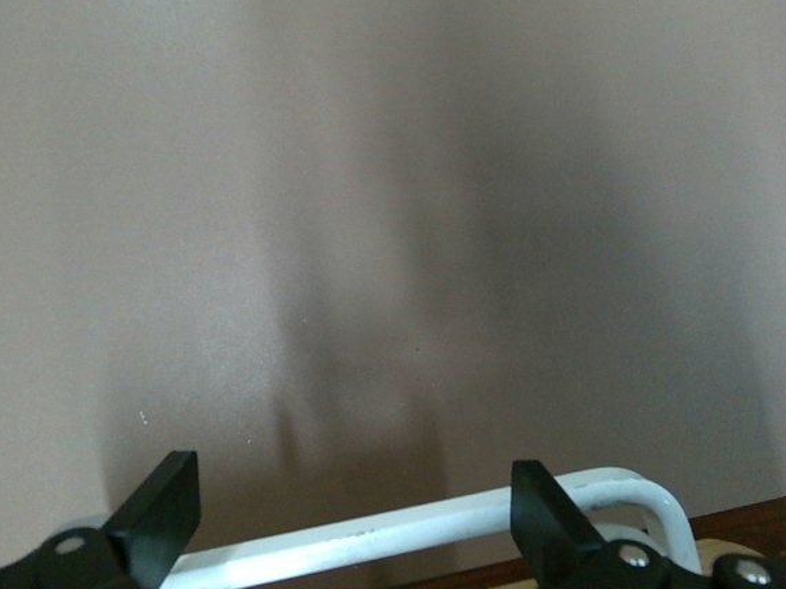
To grasp the white handle at [428, 524], the jaws have to slide right.
From the hand camera's perspective, the white handle at [428, 524] is offset from the gripper centerline by 8 millimetres down.
The white handle at [428, 524] sits 147 millimetres from the camera.
